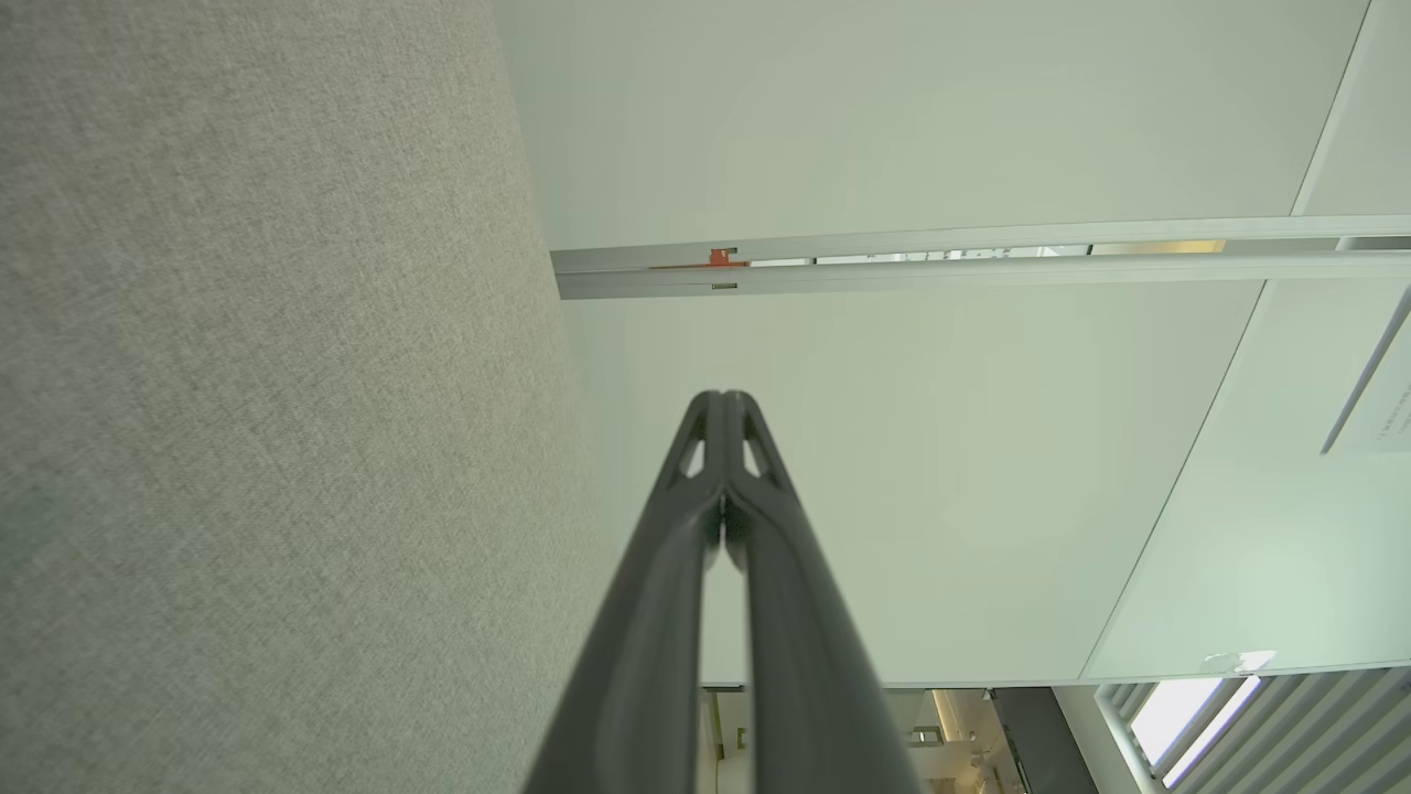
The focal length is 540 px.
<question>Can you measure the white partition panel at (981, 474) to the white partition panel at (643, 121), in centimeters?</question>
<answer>72.1 cm</answer>
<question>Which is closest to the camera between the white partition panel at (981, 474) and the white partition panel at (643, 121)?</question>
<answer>the white partition panel at (643, 121)</answer>
